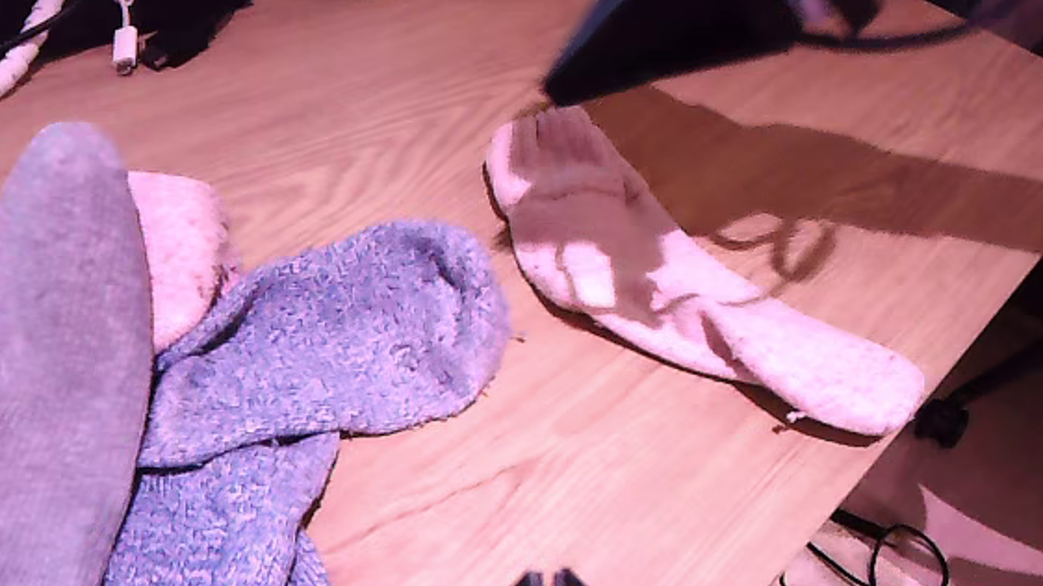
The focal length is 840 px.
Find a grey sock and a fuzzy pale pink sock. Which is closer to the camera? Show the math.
Grey sock: at (372, 331), depth ~ 35.2 cm
Fuzzy pale pink sock: at (604, 251), depth ~ 38.8 cm
Compare the depths: 35.2 < 38.8
Closer to the camera: grey sock
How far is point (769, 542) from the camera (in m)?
0.321
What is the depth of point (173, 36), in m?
0.465
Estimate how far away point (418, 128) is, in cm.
45.6
